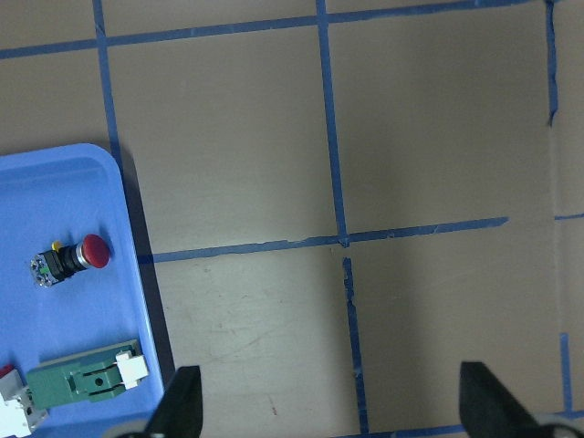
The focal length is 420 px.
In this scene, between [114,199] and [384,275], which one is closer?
[114,199]

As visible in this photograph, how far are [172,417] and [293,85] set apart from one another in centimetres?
40.2

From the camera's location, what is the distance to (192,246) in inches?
18.86

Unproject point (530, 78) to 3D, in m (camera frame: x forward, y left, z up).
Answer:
(0.459, -0.257, 0.154)

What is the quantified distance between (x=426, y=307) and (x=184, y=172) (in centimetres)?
31.4

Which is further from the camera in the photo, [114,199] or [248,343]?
[248,343]

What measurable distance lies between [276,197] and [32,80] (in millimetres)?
296

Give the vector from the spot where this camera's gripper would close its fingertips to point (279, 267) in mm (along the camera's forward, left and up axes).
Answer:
(321, 29, 4)

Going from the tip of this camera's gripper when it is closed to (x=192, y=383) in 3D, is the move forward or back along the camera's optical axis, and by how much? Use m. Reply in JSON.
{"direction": "back", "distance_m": 0.027}

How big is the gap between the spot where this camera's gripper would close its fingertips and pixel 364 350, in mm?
350

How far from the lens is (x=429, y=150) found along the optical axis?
0.467m

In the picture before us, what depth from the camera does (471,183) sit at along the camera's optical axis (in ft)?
1.544

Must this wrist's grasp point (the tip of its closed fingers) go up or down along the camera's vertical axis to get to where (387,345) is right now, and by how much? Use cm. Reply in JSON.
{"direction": "down", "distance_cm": 8.7}

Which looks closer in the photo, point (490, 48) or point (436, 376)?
point (490, 48)

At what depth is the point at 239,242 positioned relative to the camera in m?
0.478

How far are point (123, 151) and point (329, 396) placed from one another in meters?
0.365

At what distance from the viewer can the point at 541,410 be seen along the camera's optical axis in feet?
1.629

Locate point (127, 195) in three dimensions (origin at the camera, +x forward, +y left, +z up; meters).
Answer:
(0.474, 0.187, 0.028)

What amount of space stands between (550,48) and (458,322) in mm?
317

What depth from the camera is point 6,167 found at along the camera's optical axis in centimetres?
44.1

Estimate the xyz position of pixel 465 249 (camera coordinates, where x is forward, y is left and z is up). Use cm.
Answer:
(47.8, -19.3, -3.3)

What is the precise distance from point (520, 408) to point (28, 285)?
0.520 metres

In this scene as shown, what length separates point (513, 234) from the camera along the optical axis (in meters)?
0.476

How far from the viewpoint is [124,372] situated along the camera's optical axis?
454 mm

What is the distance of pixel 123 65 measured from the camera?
1.506 ft
